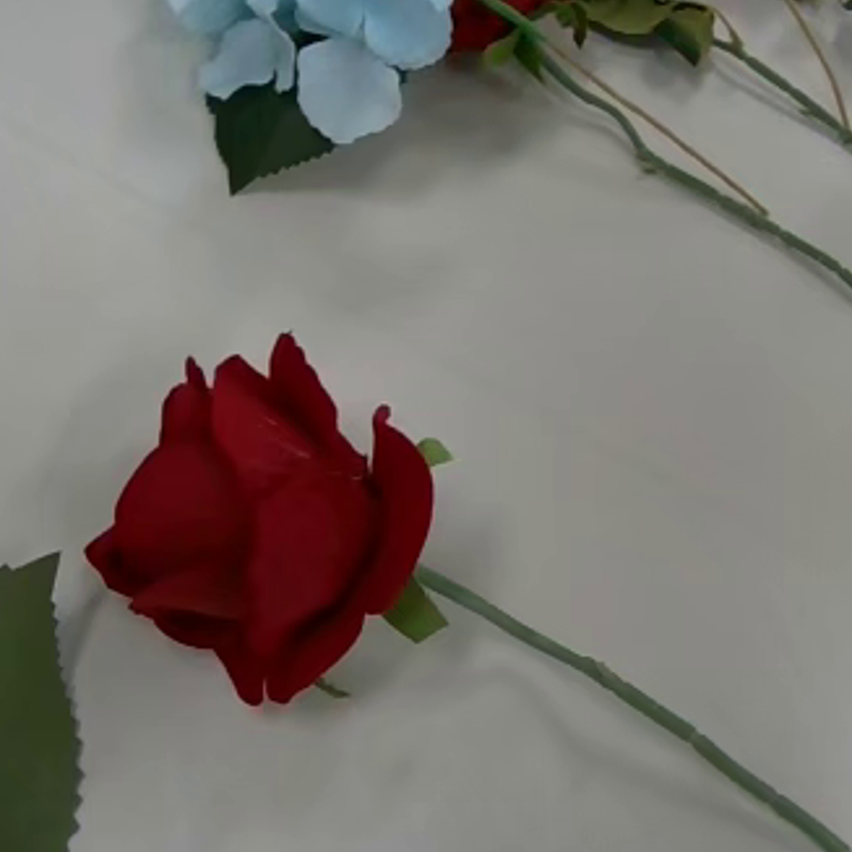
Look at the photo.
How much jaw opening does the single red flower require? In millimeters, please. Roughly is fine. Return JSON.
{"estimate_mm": 72}
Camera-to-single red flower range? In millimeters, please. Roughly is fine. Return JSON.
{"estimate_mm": 239}
